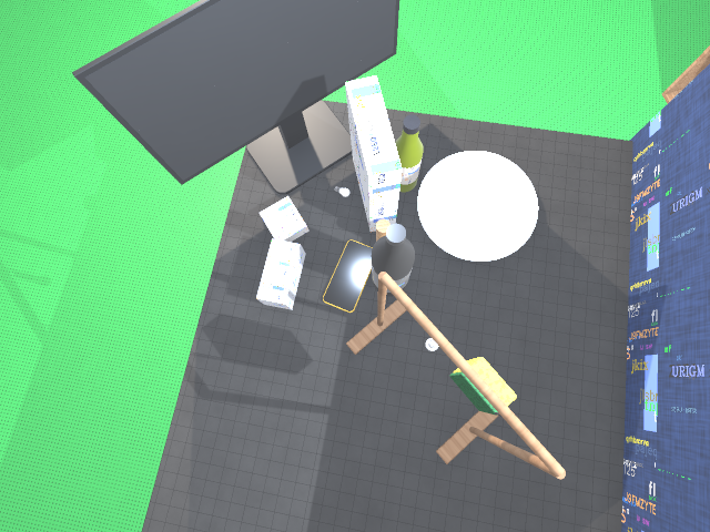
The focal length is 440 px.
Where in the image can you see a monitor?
(244, 82)

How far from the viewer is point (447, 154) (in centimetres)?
101.2

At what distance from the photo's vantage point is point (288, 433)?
0.873m

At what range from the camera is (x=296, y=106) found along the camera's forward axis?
0.893 meters

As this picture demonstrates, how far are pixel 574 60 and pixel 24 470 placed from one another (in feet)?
8.215

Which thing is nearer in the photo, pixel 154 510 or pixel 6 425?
pixel 154 510

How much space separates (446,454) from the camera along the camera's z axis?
2.751 feet

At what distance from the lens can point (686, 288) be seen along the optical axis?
0.736 meters

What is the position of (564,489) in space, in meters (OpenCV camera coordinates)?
(0.392, 0.419, 0.825)

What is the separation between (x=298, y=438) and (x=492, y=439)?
0.380 meters

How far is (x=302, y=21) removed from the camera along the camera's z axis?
0.717 m

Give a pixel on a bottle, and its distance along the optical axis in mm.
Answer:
(409,152), 838 mm

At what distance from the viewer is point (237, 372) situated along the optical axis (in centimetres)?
90.8

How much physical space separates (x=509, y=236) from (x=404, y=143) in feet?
1.032

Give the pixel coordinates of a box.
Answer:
[284, 221]

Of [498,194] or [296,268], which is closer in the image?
[296,268]

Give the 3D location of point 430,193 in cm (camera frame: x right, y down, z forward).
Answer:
(16.8, -16.1, 97.5)

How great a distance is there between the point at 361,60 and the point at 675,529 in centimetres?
97.1

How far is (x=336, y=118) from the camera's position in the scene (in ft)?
3.406

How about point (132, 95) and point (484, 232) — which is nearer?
point (132, 95)

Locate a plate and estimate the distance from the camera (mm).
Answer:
(477, 205), 972 mm
